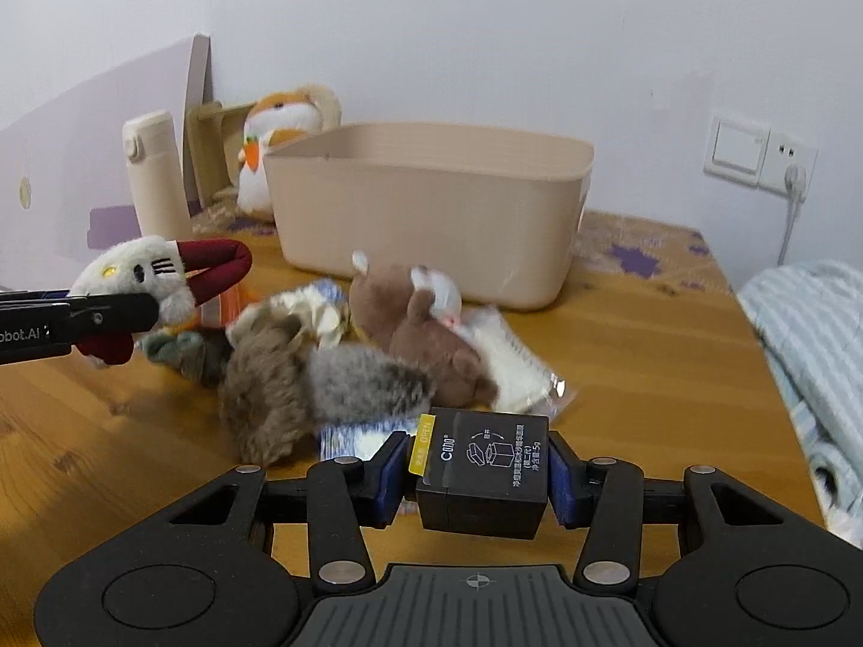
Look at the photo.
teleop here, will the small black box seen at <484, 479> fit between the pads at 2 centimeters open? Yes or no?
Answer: no
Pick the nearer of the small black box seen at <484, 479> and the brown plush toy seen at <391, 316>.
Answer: the small black box
